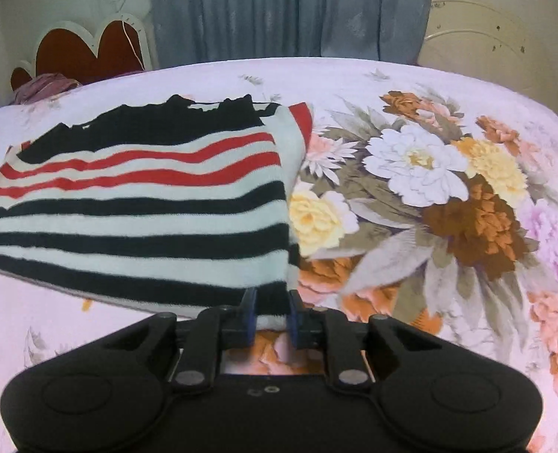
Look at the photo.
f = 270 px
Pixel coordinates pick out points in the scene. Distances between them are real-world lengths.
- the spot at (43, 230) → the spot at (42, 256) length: 3.5 cm
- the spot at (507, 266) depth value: 16.7 cm
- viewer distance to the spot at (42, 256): 17.1 cm
